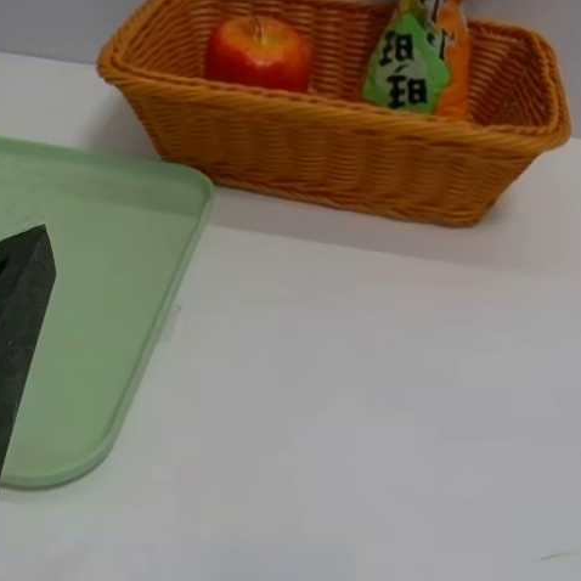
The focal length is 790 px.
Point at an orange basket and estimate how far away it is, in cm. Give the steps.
Location: (319, 148)
Endpoints: (98, 60), (564, 141)
Apparent size = √((564 − 98)² + (141 − 60)²) = 473 px
True size ≈ 28.0 cm
Depth = focal length × true size ÷ apparent size = 790 × 28.0 ÷ 473 = 46.8 cm
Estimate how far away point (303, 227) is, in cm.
51.5
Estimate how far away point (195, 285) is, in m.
0.458
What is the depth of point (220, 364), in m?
0.408
